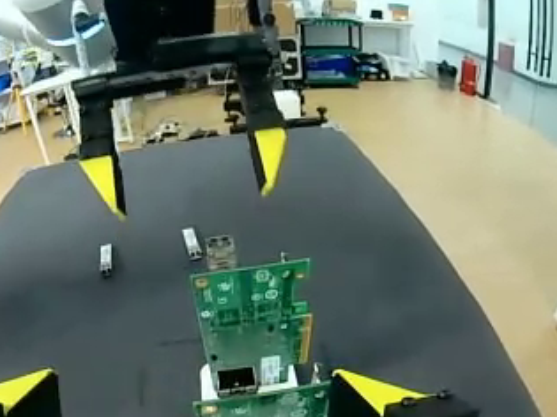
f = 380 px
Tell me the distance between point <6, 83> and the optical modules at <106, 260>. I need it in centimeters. 381cm
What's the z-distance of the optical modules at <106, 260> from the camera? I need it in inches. 16in
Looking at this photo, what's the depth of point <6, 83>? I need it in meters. 2.92m
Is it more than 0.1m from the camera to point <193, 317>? yes
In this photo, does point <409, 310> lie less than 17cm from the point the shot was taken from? no
